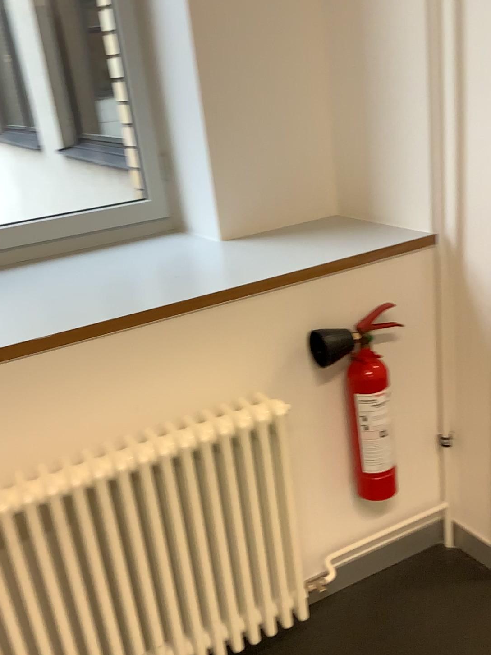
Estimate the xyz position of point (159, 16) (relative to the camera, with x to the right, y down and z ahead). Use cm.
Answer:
(-25, -90, 212)

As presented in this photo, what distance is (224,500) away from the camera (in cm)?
162

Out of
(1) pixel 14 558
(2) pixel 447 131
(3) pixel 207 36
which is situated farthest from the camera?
(3) pixel 207 36

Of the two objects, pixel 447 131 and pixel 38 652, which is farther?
pixel 447 131

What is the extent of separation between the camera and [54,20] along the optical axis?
4536 mm

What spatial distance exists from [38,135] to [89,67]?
2.04ft

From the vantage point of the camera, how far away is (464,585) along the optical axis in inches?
78.1

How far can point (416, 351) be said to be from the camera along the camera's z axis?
1.95 meters

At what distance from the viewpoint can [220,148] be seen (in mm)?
2042

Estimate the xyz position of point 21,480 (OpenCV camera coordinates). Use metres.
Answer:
(-0.47, 0.32, 1.50)

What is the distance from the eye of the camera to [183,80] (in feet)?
6.92

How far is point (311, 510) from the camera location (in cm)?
193

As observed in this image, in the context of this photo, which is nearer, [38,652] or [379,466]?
[38,652]

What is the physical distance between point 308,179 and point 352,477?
0.90m

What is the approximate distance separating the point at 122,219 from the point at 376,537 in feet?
4.04

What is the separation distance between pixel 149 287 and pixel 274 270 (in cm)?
30

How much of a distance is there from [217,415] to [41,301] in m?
0.51

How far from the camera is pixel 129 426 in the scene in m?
1.62

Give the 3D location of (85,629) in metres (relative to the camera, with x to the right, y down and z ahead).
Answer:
(-0.35, 0.67, 1.58)

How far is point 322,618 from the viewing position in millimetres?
1921

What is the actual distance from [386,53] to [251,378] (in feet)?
3.06

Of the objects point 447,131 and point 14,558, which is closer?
point 14,558

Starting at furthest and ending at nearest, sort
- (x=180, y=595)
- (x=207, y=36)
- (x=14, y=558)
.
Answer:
(x=207, y=36)
(x=180, y=595)
(x=14, y=558)
